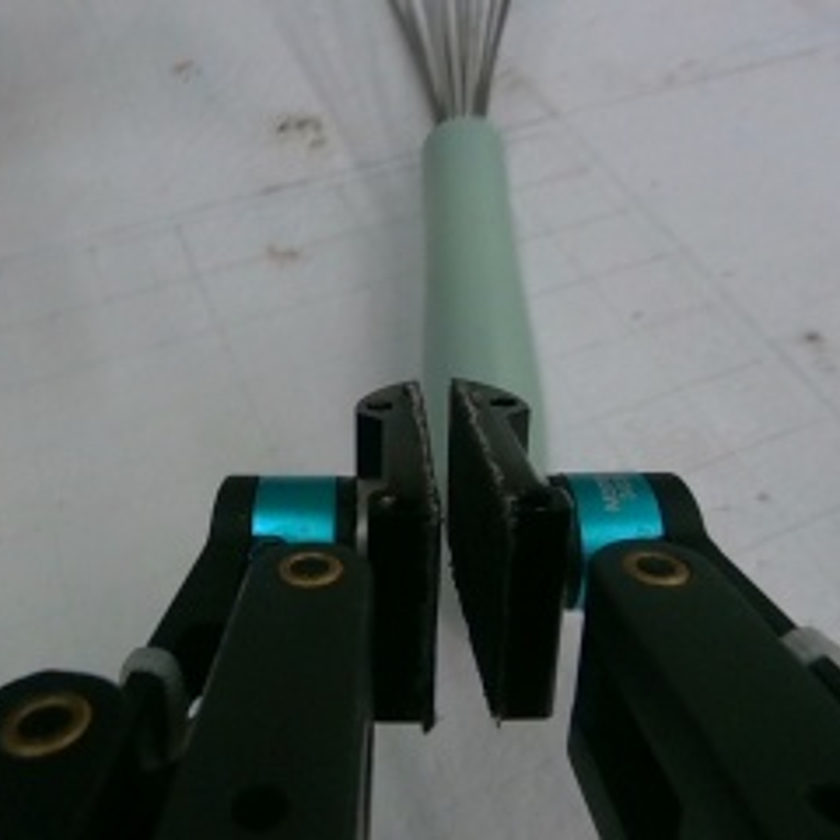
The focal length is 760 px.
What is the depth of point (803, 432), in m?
0.17
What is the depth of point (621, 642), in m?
0.06
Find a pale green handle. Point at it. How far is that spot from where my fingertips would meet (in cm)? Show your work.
Where the fingertips would meet: at (416, 463), depth ≈ 11.2 cm
Pale green handle: at (477, 327), depth ≈ 16.6 cm
Forward = object depth − fingertip depth = 16.6 − 11.2 = 5.4 cm
Right of the fingertips ≈ 1.7 cm
Down from the fingertips ≈ -2.6 cm
Total distance = √(forward² + right² + down²) = √(5.4² + 1.7² + (-2.6)²) = 6.2 cm
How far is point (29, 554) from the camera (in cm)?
15.5
